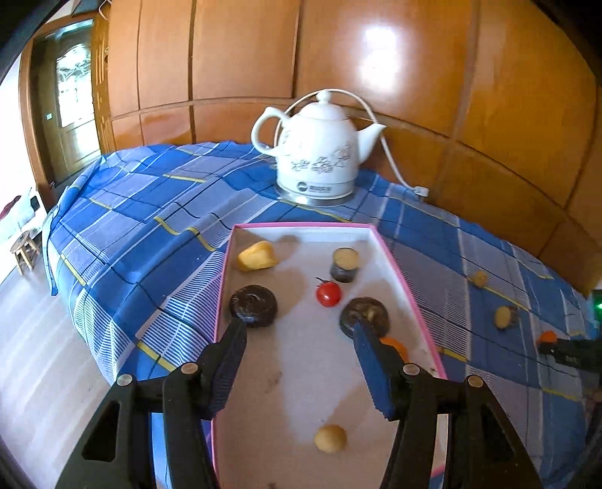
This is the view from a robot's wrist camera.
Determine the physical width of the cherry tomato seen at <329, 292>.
~26 mm

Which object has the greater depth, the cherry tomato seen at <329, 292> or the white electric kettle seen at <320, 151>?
The white electric kettle

